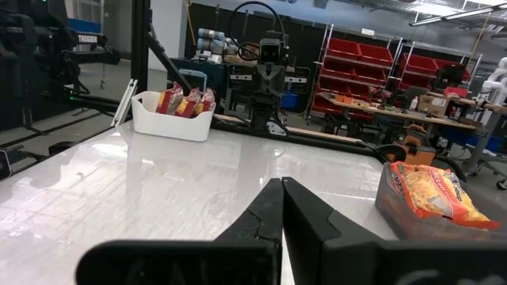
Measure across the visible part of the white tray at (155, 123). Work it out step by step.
Actual size: about 18.4 cm
Edge pixels: (132, 109), (210, 122)
Size in the image = sqrt((210 - 132)^2 + (122 - 109)^2) = 79 px
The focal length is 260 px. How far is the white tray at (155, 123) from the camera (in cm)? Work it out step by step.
Depth = focal length * actual size / size in the image = 260 * 18.4 / 79 = 60.6 cm
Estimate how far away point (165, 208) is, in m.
0.37
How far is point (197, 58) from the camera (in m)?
2.76
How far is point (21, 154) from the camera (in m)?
0.40
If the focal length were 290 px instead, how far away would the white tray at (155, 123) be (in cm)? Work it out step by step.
Depth = focal length * actual size / size in the image = 290 * 18.4 / 79 = 67.5 cm
